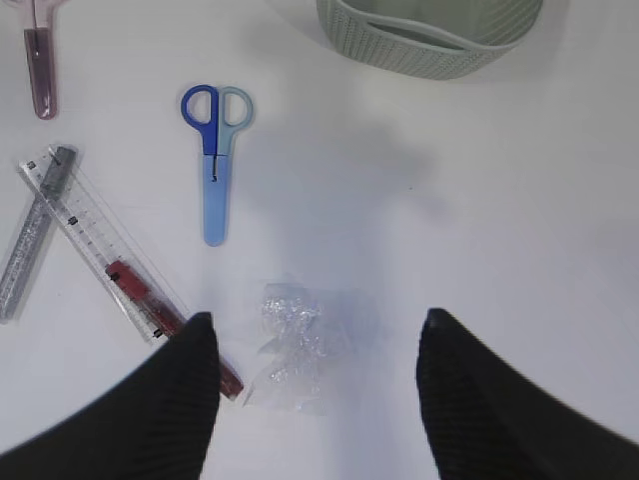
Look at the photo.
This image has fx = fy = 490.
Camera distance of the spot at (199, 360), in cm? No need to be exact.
10 centimetres.
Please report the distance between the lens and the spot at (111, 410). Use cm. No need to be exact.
8 centimetres.
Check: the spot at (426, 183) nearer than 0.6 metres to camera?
Yes.
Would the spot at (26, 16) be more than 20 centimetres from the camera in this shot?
Yes.
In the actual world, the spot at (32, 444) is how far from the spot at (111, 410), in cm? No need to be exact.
1 centimetre.
